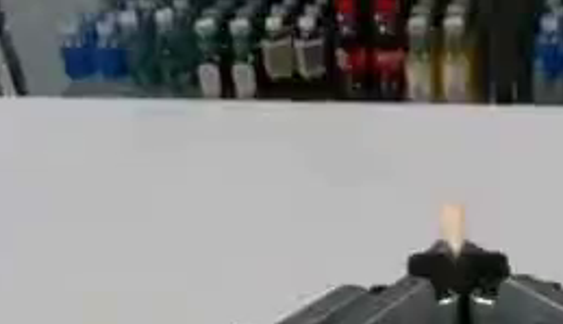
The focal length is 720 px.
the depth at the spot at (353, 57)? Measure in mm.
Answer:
about 1398 millimeters
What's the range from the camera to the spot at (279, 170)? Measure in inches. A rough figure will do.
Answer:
about 21 inches
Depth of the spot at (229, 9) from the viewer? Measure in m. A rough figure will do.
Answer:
about 1.54 meters
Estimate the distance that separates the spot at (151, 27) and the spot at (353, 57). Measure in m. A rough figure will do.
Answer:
about 0.41 meters
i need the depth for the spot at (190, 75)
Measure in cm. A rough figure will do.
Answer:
about 154 centimeters
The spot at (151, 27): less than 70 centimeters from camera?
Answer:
no
